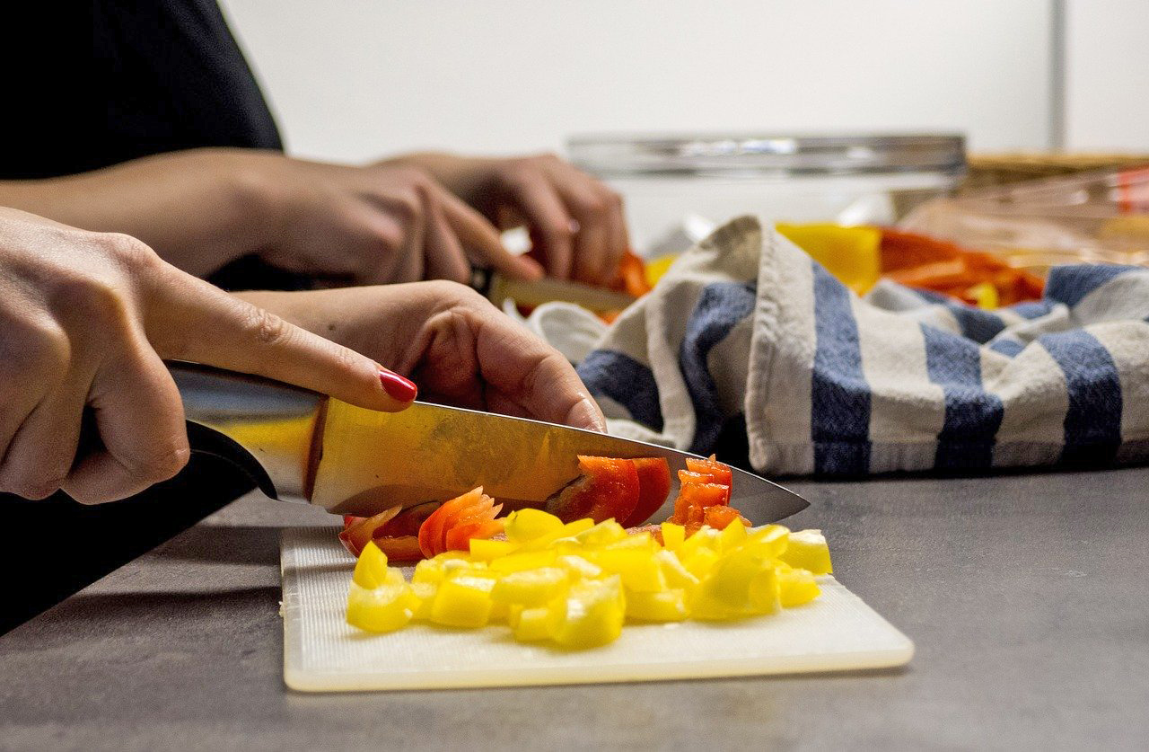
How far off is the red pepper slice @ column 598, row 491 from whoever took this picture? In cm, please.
62.2 cm.

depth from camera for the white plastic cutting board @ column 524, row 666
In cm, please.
50.4 cm.

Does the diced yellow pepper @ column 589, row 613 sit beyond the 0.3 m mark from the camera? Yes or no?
Yes.

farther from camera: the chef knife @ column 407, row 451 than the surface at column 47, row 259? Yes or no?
Yes.

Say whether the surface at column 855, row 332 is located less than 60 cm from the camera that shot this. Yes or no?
No.

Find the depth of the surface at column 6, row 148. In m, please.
0.883 m.

